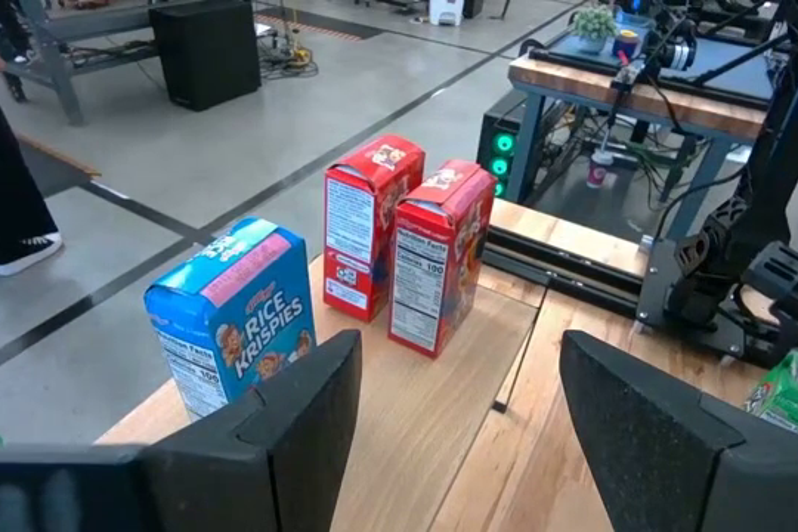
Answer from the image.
Tell me whether the red box at (380,172) is above or below the gripper axis in the wrist view, and how far.
0.009 m up
What is the projected distance from the fingertips to the green cereal box at (791,399) along the approach direction?
1. 0.028 m
2. 0.235 m
3. 0.115 m
4. 0.057 m
2. 0.235 m
Please give the horizontal and the vertical move that line up the jaws with the green cereal box at (791,399).
1. 0.291 m to the right, 0.178 m up
2. 0.291 m to the right, 0.178 m down
3. 0.291 m to the left, 0.178 m up
4. 0.291 m to the left, 0.178 m down
2. 0.291 m to the right, 0.178 m down
Is the gripper to the left of the red box at (380,172) in the image?
1. No
2. Yes
1. No
